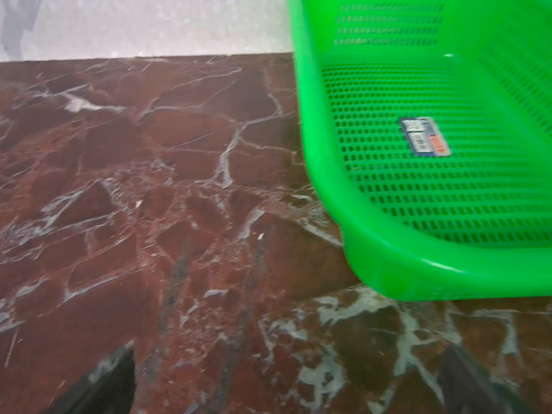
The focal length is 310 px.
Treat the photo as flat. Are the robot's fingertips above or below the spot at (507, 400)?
above

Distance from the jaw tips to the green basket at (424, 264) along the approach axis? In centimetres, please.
2.0 centimetres

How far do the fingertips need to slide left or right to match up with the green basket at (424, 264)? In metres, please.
0.050 metres to the right

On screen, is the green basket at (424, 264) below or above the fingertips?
above

